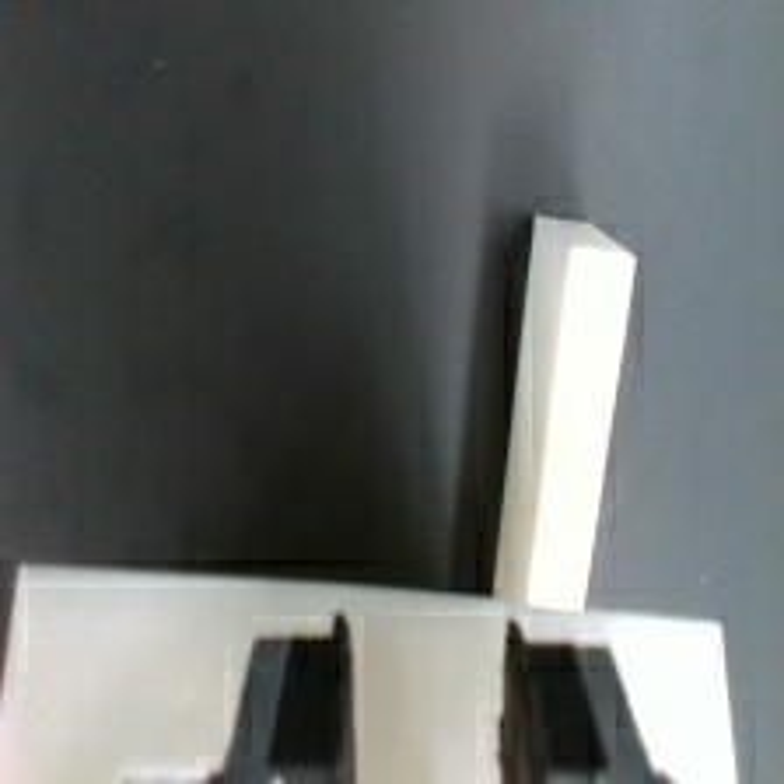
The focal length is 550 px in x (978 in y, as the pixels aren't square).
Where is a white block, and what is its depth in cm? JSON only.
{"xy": [579, 295], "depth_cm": 16.7}
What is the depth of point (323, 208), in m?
0.180
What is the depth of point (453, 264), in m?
0.190
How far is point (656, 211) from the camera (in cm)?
19.7
